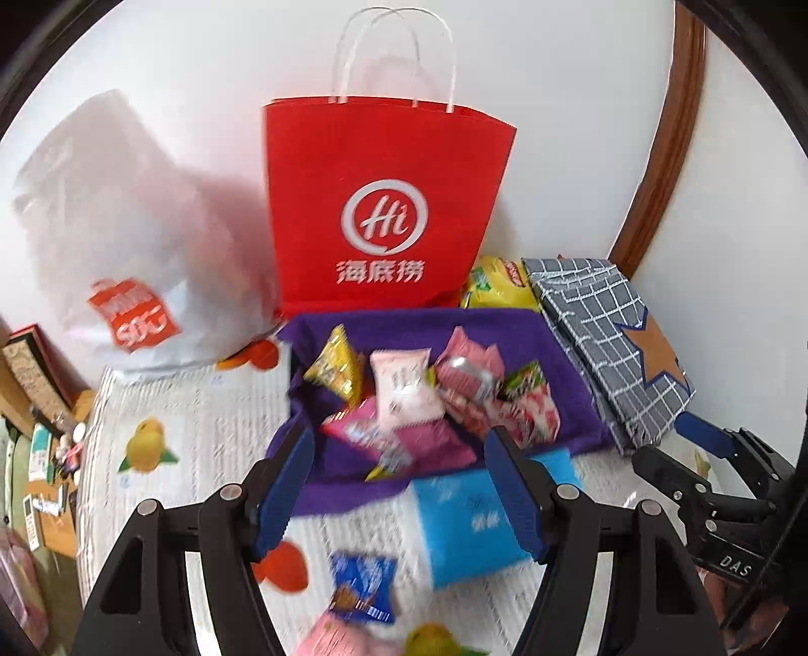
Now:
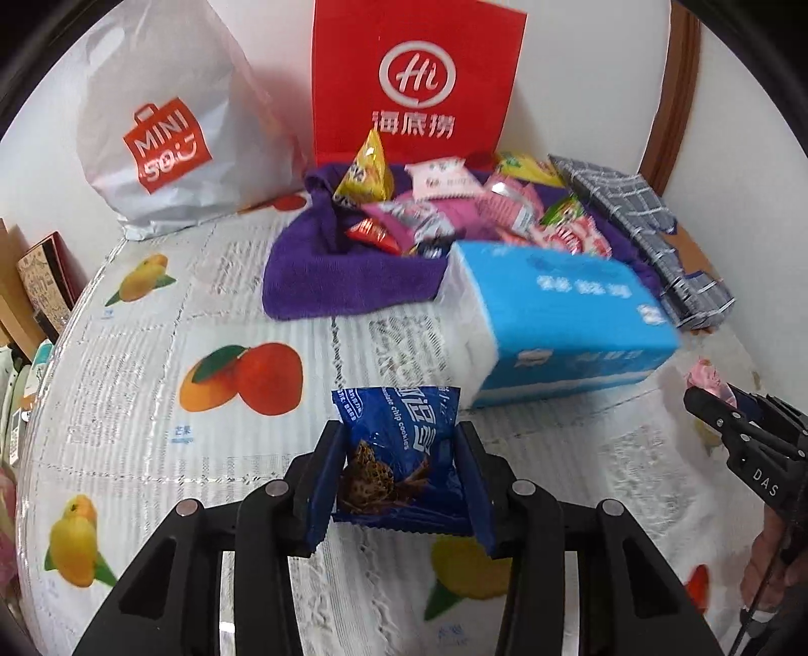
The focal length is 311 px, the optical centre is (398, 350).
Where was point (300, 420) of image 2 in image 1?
[311, 596]
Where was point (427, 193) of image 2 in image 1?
[390, 420]
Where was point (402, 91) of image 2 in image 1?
[368, 239]
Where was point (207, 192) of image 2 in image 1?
[184, 354]
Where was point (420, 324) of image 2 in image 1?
[387, 519]
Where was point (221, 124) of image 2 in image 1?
[185, 305]
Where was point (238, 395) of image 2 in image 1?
[265, 579]
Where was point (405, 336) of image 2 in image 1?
[376, 532]
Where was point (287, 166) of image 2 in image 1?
[257, 317]
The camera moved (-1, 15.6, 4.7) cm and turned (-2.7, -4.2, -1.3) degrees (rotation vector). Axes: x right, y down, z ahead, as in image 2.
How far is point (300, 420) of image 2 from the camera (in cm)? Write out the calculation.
Match in image 1: (311, 596)
Lens distortion: too large to triangulate
Estimated depth ~ 15.8 cm
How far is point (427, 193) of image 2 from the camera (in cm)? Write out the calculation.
Match in image 1: (390, 420)
Lens distortion: too large to triangulate
Estimated depth ~ 19.8 cm
